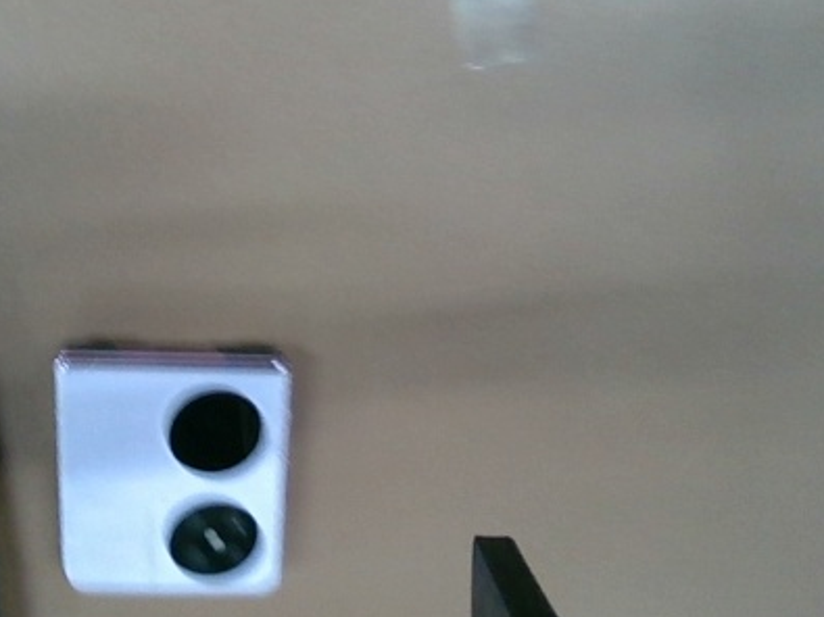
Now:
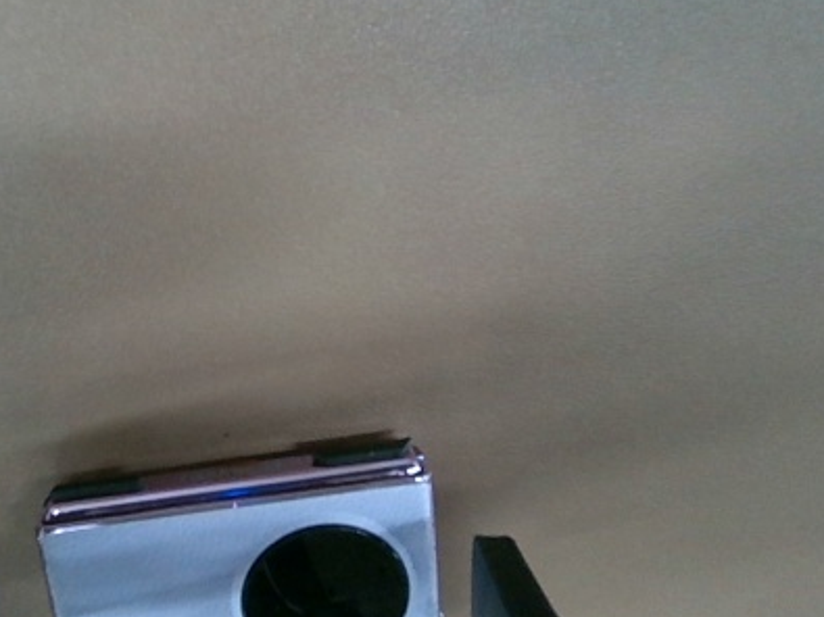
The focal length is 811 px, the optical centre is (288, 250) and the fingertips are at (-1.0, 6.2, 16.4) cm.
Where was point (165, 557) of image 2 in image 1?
[127, 395]
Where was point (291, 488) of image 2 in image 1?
[206, 366]
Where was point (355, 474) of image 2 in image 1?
[244, 365]
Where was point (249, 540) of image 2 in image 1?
[177, 392]
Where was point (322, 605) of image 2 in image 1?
[211, 435]
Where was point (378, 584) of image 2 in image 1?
[245, 424]
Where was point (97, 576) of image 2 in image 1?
[85, 399]
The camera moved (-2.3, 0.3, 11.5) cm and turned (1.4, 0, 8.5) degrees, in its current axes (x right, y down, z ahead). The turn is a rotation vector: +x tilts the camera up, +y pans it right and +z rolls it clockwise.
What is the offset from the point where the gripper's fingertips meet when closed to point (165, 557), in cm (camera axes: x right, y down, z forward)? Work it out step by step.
Same point in image 1: (127, 395)
Lens distortion: small
Corrected for the turn = (127, 395) rotated by (-1.4, 0, -8.5) degrees = (151, 438)
Disparity in y = 438 - 557 = -119 px
Pixels from centre = 438 - 250 = 188 px
Depth = (focal length * move down - pixels from centre * move ahead) / disparity = (811 * 0.3 - 188 * 11.5) / (-119) = (243.3 - 2162) / (-119) = -1918.7 / (-119) = 16.1 cm
Right of the camera = (x - centre x) * depth / focal length = (165 - 288) * 16.1 / 811 = -2.4 cm
Down from the camera = (y - centre y) * depth / focal length = (557 - 250) * 16.1 / 811 = 6.1 cm
From the fingertips = (right, down, depth) - fingertips = (-2.4, 6.1, 16.1) - (-1.0, 6.2, 16.4) = (-1.4, -0.1, -0.3) cm
If I closed now, would that point be between the fingertips? yes
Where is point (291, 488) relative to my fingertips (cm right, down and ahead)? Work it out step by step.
Same point in image 1: (206, 366)
Lens distortion: small
Corrected for the turn = (206, 366) rotated by (-1.4, 0, -8.5) degrees = (225, 397)
Disparity in y = 397 - 488 = -91 px
Pixels from centre = 397 - 250 = 147 px
Depth = (focal length * move down - pixels from centre * move ahead) / disparity = (811 * 0.3 - 147 * 11.5) / (-91) = (243.3 - 1690.5) / (-91) = -1447.2 / (-91) = 15.9 cm
Right of the camera = (x - centre x) * depth / focal length = (291 - 288) * 15.9 / 811 = 0.1 cm
Down from the camera = (y - centre y) * depth / focal length = (488 - 250) * 15.9 / 811 = 4.7 cm
From the fingertips = (right, down, depth) - fingertips = (0.1, 4.7, 15.9) - (-1.0, 6.2, 16.4) = (1.1, -1.5, -0.5) cm
If I closed now, would that point be between the fingertips? maybe
